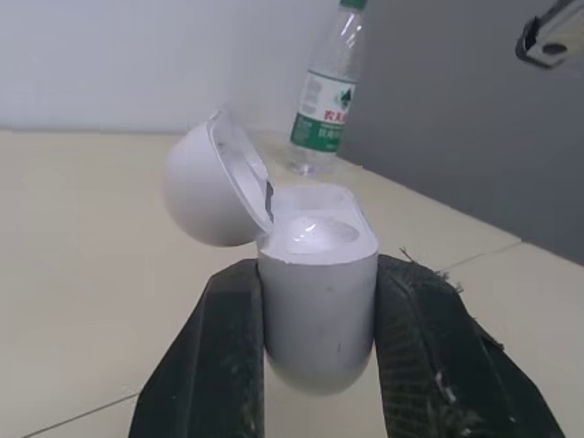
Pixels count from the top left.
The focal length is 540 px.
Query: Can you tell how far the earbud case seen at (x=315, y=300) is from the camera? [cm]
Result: Maybe 8.4 cm.
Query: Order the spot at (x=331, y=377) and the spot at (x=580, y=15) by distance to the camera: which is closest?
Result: Should be the spot at (x=331, y=377).
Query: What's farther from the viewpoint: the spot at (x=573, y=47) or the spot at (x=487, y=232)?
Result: The spot at (x=487, y=232) is farther.
